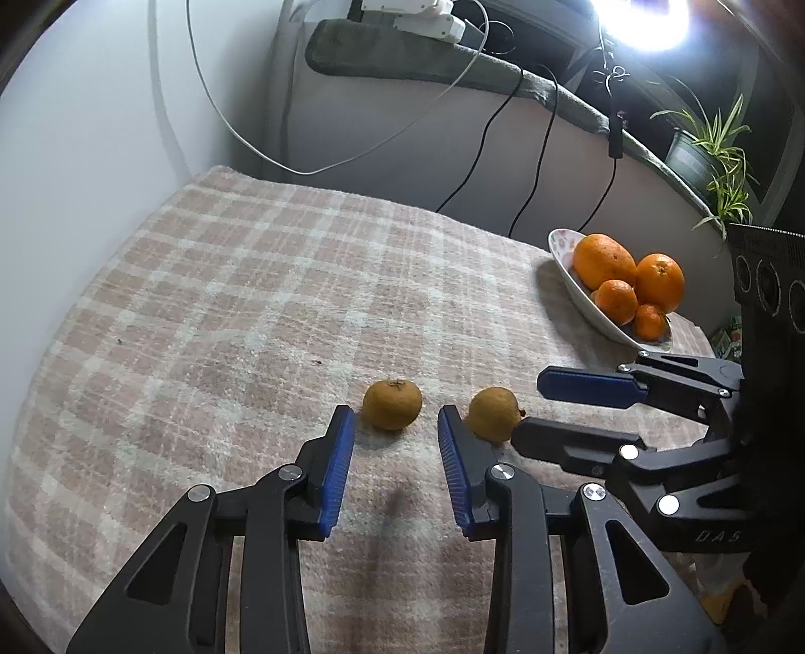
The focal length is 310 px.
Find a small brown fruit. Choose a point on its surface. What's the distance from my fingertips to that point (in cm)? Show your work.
Where the fingertips would meet: at (396, 415), depth ≈ 13.1 cm
Small brown fruit: at (392, 403), depth ≈ 13.5 cm
Ahead = object depth - fingertip depth = 13.5 - 13.1 = 0.4 cm
Right of the fingertips ≈ -0.2 cm
Down from the fingertips ≈ -0.4 cm
Total distance = √(ahead² + right² + down²) = √(0.4² + (-0.2)² + (-0.4)²) = 0.6 cm
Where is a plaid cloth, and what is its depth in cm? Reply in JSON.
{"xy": [255, 305], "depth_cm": 17.0}
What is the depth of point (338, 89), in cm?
31.1
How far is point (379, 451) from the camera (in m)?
0.136
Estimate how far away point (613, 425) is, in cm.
18.1
